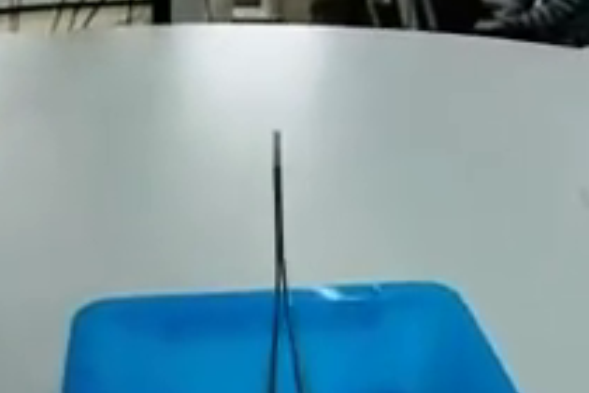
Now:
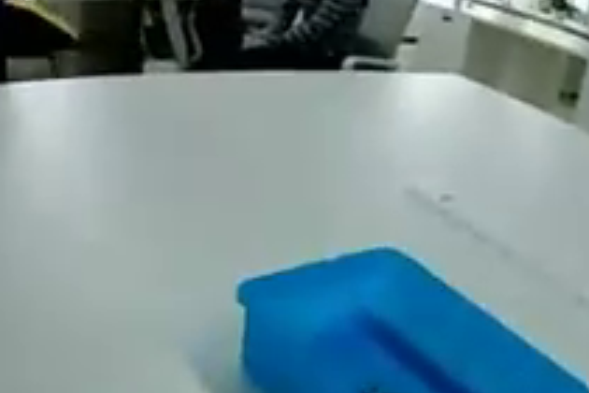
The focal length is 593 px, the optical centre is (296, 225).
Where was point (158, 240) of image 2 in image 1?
[157, 212]
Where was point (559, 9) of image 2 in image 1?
out of view
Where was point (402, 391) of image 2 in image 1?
out of view
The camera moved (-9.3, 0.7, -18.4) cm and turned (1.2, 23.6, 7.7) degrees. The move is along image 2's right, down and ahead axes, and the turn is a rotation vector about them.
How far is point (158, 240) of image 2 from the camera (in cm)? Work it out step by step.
Match in image 1: (157, 212)
Lens distortion: small
Corrected for the turn = (157, 212) rotated by (-1.2, -23.6, -7.7) degrees = (-146, 265)
Shift in x = -146 − 158 = -304 px
Pixels from centre = -146 − 296 = -442 px
Depth = (focal length × move right − pixels from centre × move ahead) ÷ shift = (593 × (-9.3) − (-442) × (-18.4)) ÷ (-304) = (-5514.9 − 8132.8) ÷ (-304) = -13647.7 ÷ (-304) = 44.9 cm
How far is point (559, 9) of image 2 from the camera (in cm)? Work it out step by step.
Match in image 1: out of view, so can't triangulate
Estimated depth ≈ 505.2 cm
